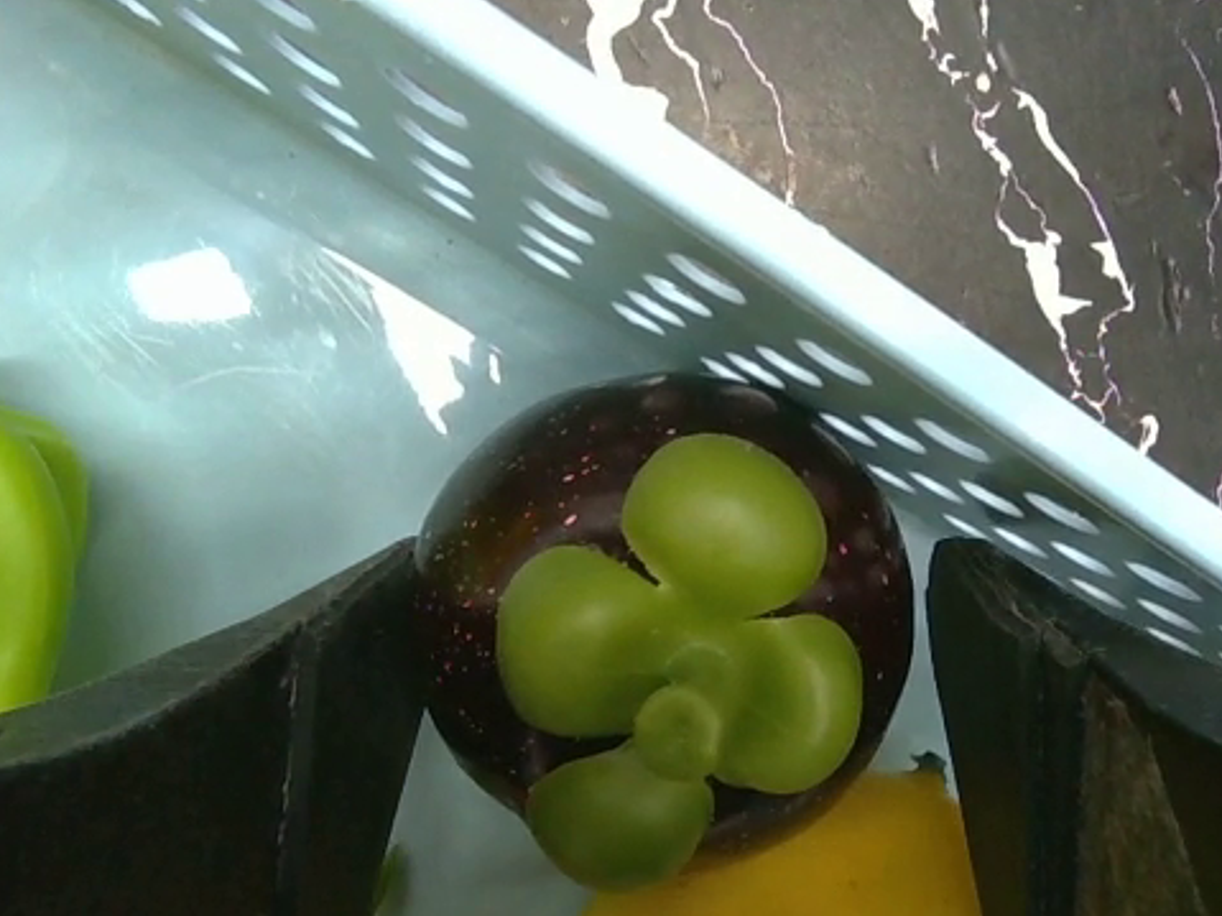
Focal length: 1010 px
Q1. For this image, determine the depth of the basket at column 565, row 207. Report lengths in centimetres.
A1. About 10.0 cm.

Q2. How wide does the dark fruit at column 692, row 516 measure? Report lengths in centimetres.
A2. About 5.8 cm.

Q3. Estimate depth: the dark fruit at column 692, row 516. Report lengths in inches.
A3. About 3.9 in.

